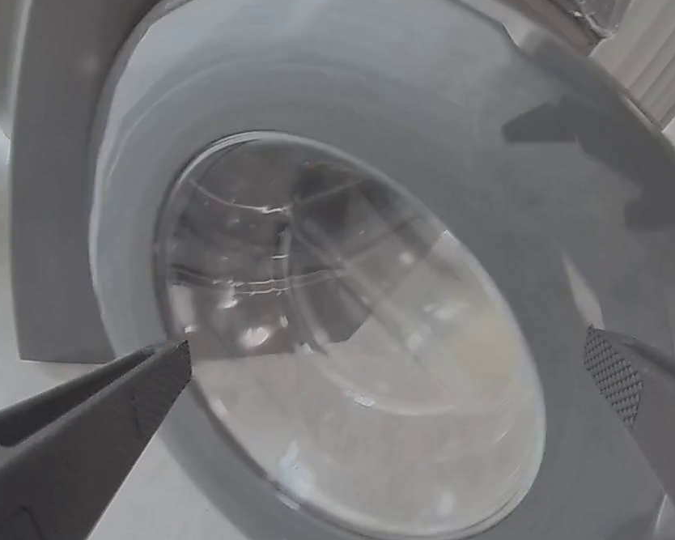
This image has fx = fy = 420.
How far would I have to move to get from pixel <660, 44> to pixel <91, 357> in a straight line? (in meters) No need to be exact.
about 2.02 meters
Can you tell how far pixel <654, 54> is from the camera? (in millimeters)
about 1262 millimeters
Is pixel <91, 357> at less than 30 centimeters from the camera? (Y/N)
N
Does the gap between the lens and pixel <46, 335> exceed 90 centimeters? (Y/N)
N
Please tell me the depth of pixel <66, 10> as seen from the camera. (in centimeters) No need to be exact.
about 22 centimeters
